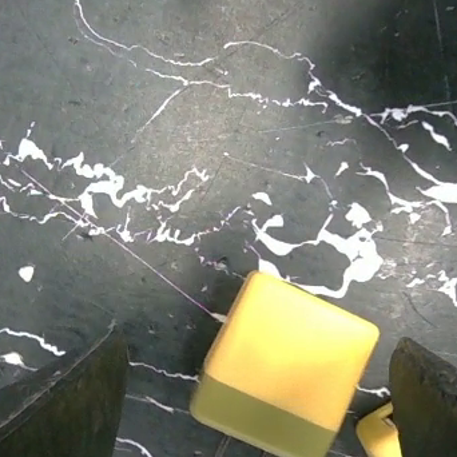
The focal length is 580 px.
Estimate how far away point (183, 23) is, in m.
0.17
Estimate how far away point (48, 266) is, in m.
0.18
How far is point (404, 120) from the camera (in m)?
0.18
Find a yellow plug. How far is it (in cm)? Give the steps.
Position in the image: (291, 349)
Opposite edges: (249, 442), (317, 298)
Apparent size = √((317 - 249)² + (442 - 298)²) = 159 px
Real size ≈ 4.4 cm
Depth = focal length · real size / apparent size = 580 · 4.4 / 159 = 16.1 cm
